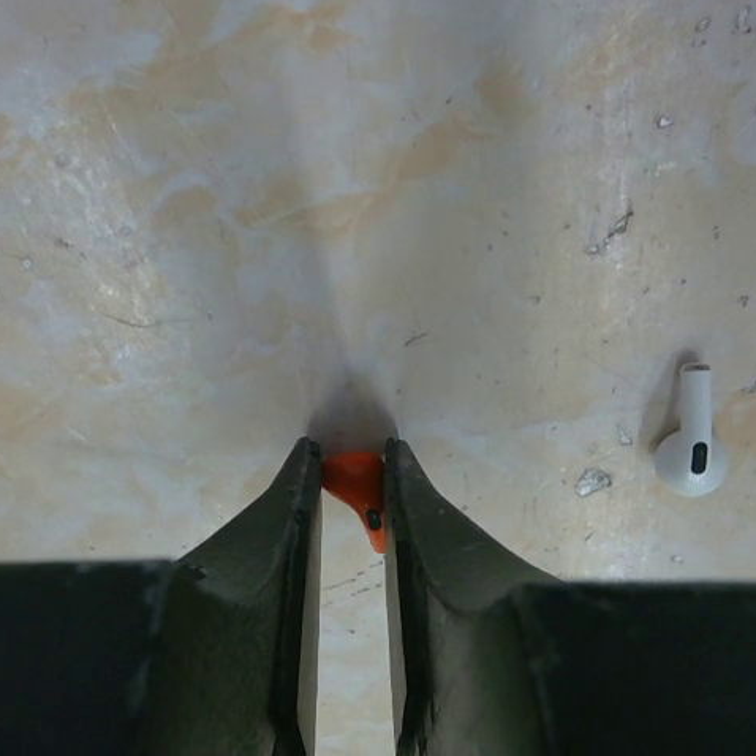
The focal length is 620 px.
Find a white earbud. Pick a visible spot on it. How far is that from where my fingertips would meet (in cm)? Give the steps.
Where the fingertips would meet: pixel (356, 457), depth ≈ 14.9 cm
White earbud: pixel (690, 459), depth ≈ 13.6 cm
Forward = object depth - fingertip depth = 13.6 - 14.9 = -1.3 cm
Right of the fingertips ≈ 7.4 cm
Down from the fingertips ≈ -0.1 cm
Total distance = sqrt(forward^2 + right^2 + down^2) = sqrt((-1.3)^2 + 7.4^2 + (-0.1)^2) = 7.5 cm
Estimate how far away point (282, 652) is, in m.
0.061
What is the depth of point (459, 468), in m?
0.155
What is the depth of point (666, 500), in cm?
15.9
